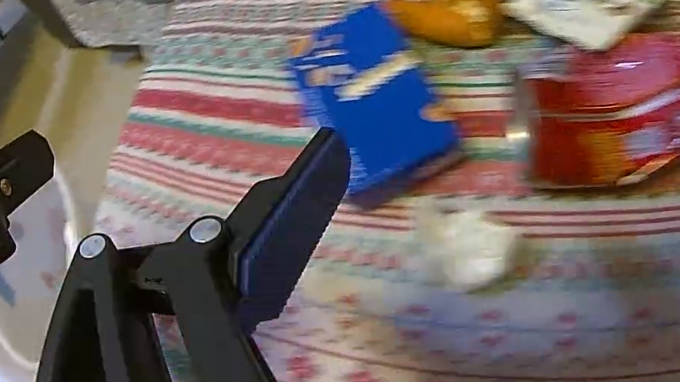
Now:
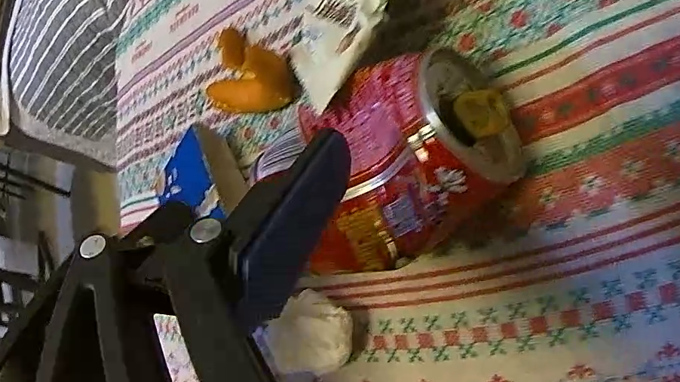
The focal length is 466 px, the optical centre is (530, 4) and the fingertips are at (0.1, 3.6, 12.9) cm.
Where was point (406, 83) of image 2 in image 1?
out of view
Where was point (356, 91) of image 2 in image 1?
[620, 46]
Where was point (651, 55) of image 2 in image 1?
out of view
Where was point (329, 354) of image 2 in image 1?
[488, 268]
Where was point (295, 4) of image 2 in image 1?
out of view
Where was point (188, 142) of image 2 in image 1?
[350, 27]
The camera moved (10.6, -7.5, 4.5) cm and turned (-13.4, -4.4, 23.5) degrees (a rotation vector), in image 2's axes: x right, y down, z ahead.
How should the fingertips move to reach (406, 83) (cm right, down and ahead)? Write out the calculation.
Match in image 1: out of view, so can't triangulate
Estimated depth ≈ 12.5 cm
Right of the camera ≈ -3.5 cm
Down from the camera ≈ 2.2 cm
From the fingertips = (right, down, depth) − fingertips = (-3.5, 2.2, 12.5) − (0.1, 3.6, 12.9) = (-3.6, -1.4, -0.4) cm
Between the fingers? maybe
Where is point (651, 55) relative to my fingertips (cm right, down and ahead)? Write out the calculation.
Match in image 1: out of view, so can't triangulate
Estimated depth ≈ 14.6 cm
Right of the camera = (x − centre x) × depth ÷ focal length = (651 − 530) × 14.6 ÷ 466 = 3.8 cm
Down from the camera = (y − centre y) × depth ÷ focal length = (55 − 4) × 14.6 ÷ 466 = 1.6 cm
From the fingertips = (right, down, depth) − fingertips = (3.8, 1.6, 14.6) − (0.1, 3.6, 12.9) = (3.7, -2.0, 1.7) cm
Between the fingers? no
